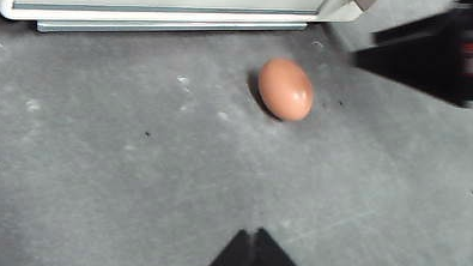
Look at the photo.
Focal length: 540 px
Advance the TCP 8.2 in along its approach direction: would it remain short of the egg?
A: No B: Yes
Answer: B: Yes
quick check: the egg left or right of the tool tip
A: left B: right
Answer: B: right
